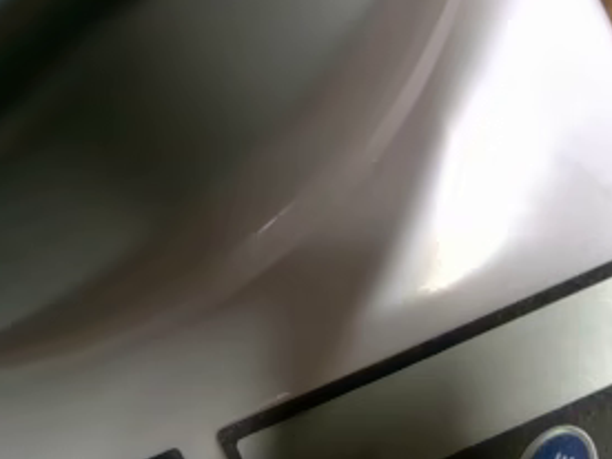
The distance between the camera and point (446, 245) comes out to 10cm.
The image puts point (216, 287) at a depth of 10cm.
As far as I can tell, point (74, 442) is 10cm from the camera.
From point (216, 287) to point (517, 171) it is 4cm.
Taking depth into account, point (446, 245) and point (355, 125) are 2cm apart.
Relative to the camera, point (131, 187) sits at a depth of 10cm.
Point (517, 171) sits 10cm from the camera.
